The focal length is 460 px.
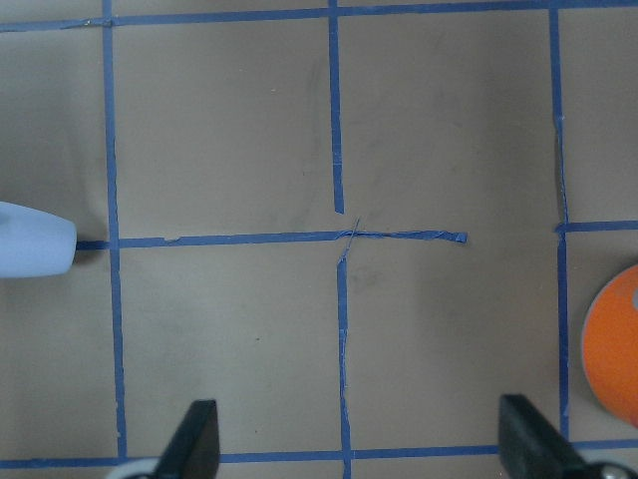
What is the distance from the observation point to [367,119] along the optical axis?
49.7 centimetres

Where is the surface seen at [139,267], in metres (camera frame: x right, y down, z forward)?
(-0.197, 0.029, 0.504)

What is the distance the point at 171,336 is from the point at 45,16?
37.2cm

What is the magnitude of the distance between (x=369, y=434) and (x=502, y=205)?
28.9 centimetres

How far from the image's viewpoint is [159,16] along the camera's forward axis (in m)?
0.495

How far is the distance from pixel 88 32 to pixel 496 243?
0.496 meters

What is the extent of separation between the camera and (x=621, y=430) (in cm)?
50.6

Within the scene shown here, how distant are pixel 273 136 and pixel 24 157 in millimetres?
272

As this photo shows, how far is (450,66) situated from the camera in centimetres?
49.5

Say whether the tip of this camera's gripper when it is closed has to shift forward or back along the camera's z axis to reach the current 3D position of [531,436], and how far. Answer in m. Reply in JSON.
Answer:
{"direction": "back", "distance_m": 0.038}

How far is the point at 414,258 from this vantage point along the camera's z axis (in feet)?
1.647

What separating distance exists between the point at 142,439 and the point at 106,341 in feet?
0.378

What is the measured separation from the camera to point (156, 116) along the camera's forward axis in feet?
1.635

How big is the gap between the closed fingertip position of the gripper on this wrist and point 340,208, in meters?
0.353

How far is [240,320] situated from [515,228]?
315 mm

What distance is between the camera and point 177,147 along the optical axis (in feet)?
1.638

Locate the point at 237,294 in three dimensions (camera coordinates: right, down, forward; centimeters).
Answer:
(-9.0, 5.8, 50.4)

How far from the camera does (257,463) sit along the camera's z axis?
1.674 feet

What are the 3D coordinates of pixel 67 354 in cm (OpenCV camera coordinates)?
(-27.8, 12.5, 50.7)

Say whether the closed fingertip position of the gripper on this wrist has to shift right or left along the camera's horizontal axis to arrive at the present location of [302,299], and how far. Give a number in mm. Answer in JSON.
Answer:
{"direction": "left", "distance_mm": 31}

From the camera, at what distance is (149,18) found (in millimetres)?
495

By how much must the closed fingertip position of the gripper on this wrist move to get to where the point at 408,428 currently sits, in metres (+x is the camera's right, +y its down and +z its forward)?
(0.084, 0.148, 0.347)
